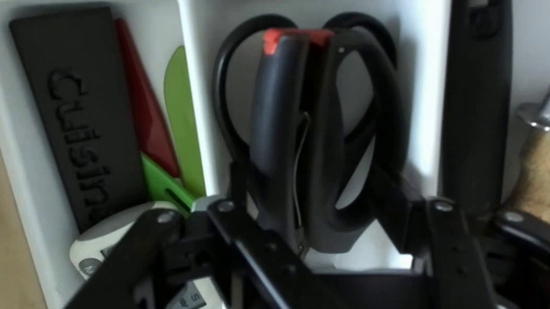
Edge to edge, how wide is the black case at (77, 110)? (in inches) It measures about 1.7 in.
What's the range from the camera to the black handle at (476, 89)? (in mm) Roughly 165 mm.
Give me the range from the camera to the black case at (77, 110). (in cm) I'd estimate 18.6 cm.
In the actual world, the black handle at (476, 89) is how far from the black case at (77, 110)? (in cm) They're about 18.2 cm apart.
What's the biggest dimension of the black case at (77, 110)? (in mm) I make the black case at (77, 110) about 104 mm.
